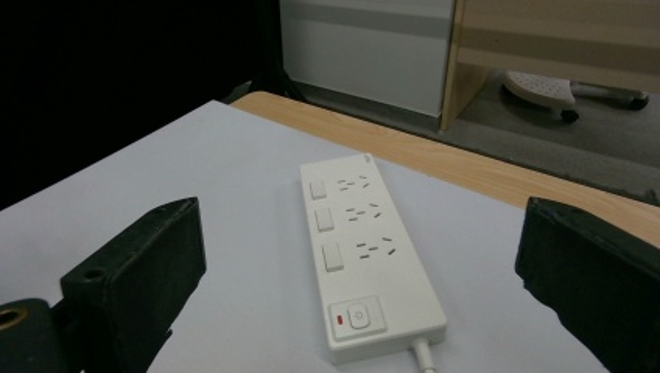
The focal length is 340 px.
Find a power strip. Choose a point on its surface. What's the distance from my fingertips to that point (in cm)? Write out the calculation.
Where the fingertips would meet: pixel (356, 205), depth ≈ 11.2 cm
Power strip: pixel (383, 314), depth ≈ 24.2 cm
Forward = object depth - fingertip depth = 24.2 - 11.2 = 13.0 cm
Right of the fingertips ≈ 3.0 cm
Down from the fingertips ≈ 8.6 cm
Distance = √(forward² + right² + down²) = √(13.0² + 3.0² + 8.6²) = 15.9 cm
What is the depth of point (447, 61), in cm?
135.2
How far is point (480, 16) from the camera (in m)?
1.213
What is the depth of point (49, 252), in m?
0.355
